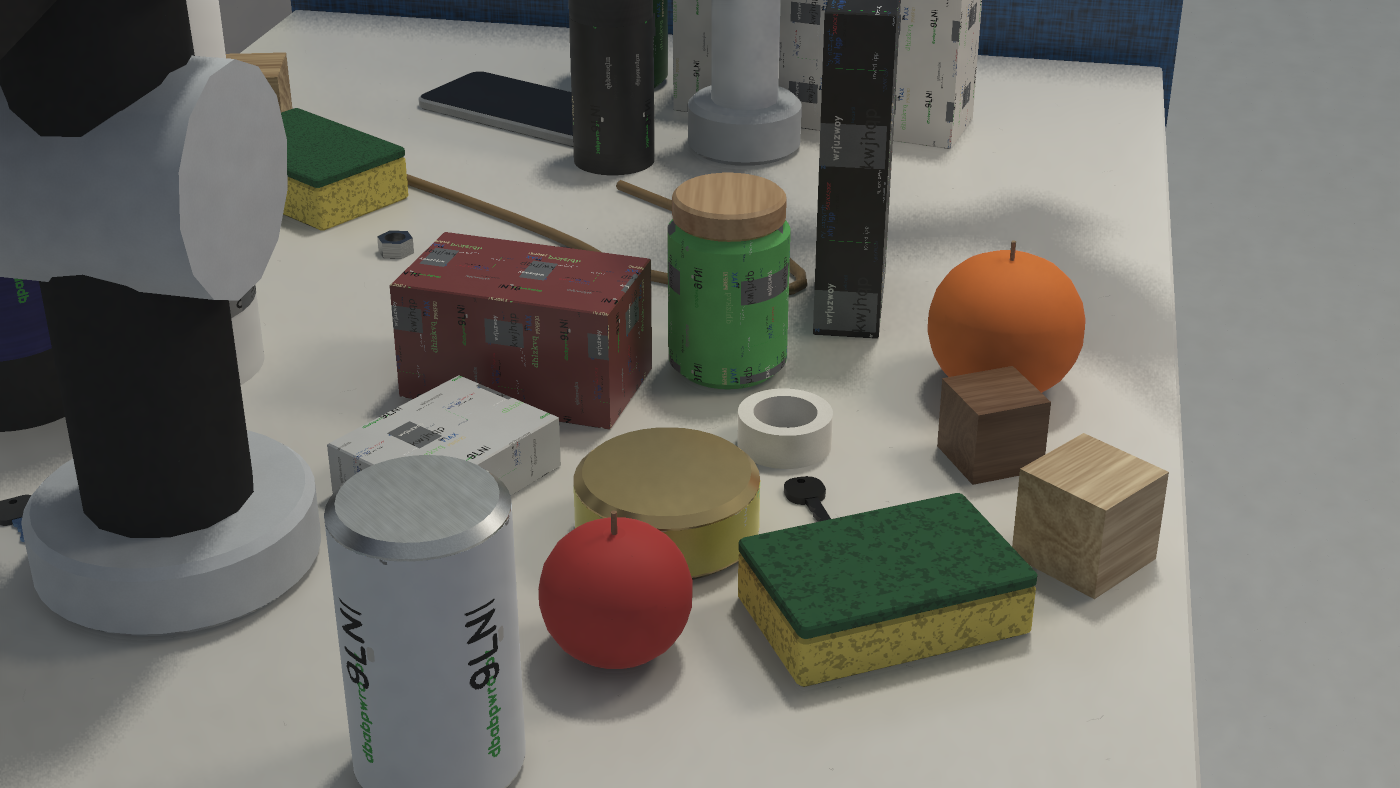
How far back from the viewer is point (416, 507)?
0.644 metres

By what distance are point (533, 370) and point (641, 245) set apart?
0.221 meters

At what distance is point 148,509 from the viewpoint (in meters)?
0.776

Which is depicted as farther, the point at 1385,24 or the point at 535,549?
the point at 1385,24

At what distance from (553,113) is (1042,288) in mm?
496

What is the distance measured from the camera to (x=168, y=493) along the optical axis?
30.46 inches

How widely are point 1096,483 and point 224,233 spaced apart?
38.3 centimetres

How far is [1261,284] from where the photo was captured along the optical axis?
3069 mm

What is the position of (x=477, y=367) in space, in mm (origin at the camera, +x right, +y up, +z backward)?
(-114, 14, -938)

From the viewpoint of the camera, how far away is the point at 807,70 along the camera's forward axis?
1.281m

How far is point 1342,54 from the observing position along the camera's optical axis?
13.460 ft

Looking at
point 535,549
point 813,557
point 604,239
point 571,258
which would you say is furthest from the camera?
point 604,239

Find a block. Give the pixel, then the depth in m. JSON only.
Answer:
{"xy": [992, 423], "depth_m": 0.874}

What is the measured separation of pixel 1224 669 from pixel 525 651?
1.566 meters

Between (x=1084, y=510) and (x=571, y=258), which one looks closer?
(x=1084, y=510)

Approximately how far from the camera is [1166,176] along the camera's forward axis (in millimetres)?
1230

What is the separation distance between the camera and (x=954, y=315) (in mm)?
928

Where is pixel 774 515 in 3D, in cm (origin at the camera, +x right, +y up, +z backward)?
(3.5, -5.7, -86.3)
